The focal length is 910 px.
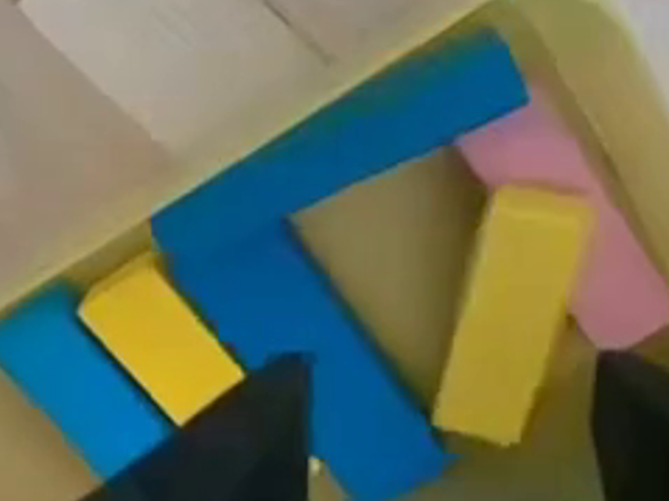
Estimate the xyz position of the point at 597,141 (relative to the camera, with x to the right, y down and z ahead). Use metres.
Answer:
(0.065, -0.027, 0.221)

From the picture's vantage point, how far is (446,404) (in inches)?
9.67

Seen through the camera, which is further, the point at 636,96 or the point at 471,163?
the point at 471,163

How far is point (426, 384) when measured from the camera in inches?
10.03

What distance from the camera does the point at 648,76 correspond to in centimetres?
15.7

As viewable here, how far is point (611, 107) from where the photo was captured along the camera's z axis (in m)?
0.195

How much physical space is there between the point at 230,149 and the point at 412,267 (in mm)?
57

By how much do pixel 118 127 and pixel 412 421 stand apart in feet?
0.361

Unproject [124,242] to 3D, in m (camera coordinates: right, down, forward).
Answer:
(-0.056, -0.002, 0.245)

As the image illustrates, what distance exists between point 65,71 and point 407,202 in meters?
0.092

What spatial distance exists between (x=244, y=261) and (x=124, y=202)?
0.039 m

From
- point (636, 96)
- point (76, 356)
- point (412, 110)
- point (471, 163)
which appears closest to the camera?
point (636, 96)

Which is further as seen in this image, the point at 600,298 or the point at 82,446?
the point at 82,446

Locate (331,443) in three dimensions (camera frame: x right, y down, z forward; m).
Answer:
(-0.001, 0.053, 0.252)

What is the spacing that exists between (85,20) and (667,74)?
0.476ft

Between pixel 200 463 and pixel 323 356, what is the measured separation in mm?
166

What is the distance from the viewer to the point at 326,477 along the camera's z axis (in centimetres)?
26.2

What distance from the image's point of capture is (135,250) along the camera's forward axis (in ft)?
0.802

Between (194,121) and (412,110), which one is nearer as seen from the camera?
(412,110)

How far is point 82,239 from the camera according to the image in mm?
247

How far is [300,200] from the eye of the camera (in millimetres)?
209

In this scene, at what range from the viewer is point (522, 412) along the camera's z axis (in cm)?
24.6

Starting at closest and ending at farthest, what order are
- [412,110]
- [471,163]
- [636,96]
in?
[636,96]
[412,110]
[471,163]
